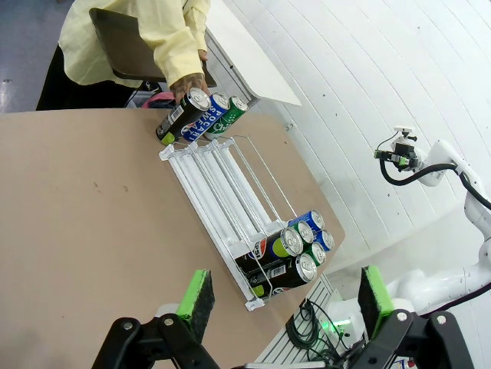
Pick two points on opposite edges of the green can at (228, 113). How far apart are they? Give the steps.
Real span ~ 13.5 cm
Edge pixels: (205, 137), (242, 100)
Span in the image = sqrt((242 - 205)**2 + (137 - 100)**2) = 52 px
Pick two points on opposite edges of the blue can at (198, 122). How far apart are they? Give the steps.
Real span ~ 13.3 cm
Edge pixels: (184, 137), (225, 96)
Span in the image = sqrt((225 - 184)**2 + (137 - 96)**2) = 58 px
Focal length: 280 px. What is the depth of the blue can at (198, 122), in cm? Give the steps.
Distance from the camera = focal length * real span / span in the image = 280 * 13.3 / 58 = 64.2 cm
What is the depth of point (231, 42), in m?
1.342
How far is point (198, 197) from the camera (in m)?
0.586
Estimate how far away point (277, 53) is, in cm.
203.4
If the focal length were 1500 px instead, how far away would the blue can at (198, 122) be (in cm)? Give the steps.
Distance from the camera = focal length * real span / span in the image = 1500 * 13.3 / 58 = 344.0 cm
